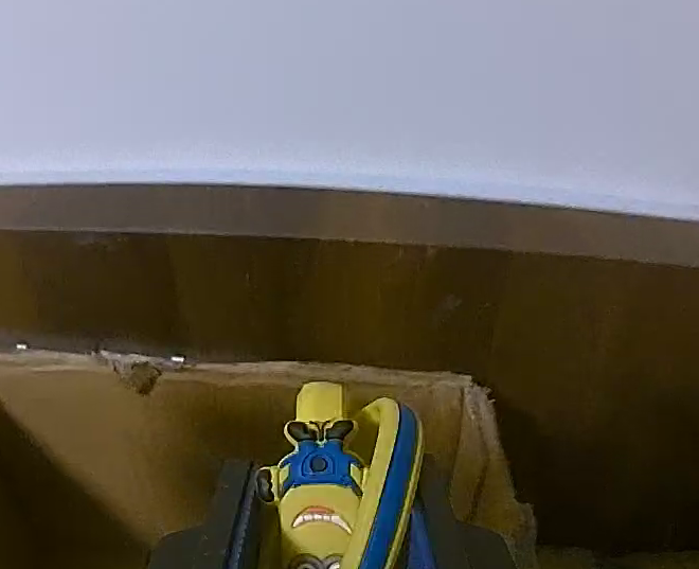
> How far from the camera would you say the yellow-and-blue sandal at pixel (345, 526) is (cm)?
10.2 centimetres.
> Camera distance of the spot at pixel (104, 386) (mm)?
261 millimetres.
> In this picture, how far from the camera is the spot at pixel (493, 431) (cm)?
23.1 centimetres.
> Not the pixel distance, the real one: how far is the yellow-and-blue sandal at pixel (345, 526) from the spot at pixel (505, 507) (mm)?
120 millimetres.
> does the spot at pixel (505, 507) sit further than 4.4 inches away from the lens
Yes.
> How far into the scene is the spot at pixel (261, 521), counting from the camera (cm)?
10.4 centimetres.
